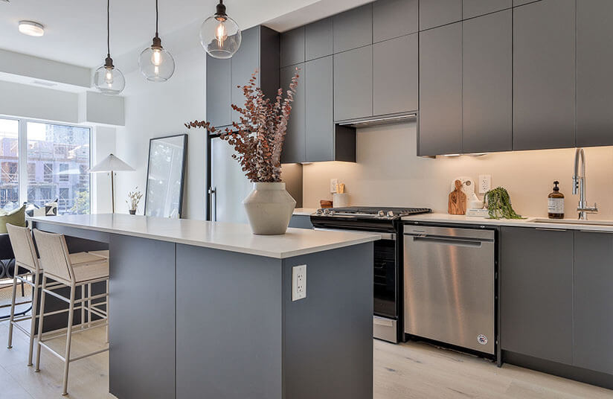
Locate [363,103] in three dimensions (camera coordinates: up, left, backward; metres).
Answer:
(0.86, -0.51, -3.59)

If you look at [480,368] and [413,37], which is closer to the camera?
[480,368]

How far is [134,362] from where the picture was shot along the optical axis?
215cm

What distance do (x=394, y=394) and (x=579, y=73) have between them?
231cm

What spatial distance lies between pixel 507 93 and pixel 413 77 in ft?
2.48

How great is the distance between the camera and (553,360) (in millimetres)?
2506

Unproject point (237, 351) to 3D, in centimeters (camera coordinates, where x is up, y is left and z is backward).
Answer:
(-62, 28, -162)

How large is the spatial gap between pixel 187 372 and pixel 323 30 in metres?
3.24

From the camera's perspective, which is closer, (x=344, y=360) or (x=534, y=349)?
(x=344, y=360)

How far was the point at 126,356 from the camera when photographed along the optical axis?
7.24 feet

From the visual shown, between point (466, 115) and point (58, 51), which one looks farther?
point (58, 51)

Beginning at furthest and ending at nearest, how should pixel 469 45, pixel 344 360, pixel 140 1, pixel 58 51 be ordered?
1. pixel 58 51
2. pixel 140 1
3. pixel 469 45
4. pixel 344 360

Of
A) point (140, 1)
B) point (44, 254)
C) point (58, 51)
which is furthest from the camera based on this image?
point (58, 51)

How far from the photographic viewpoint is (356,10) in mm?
3600

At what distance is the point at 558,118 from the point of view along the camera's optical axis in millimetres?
2629

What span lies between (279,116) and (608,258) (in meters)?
2.06

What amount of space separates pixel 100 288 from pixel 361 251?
2534 millimetres

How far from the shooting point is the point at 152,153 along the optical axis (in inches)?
247

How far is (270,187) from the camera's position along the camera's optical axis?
6.45 feet

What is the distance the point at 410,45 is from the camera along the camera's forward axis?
328 cm

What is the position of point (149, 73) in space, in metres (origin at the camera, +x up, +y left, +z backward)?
(0.81, 1.01, -2.56)

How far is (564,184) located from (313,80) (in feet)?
7.69

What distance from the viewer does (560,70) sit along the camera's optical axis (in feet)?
8.55
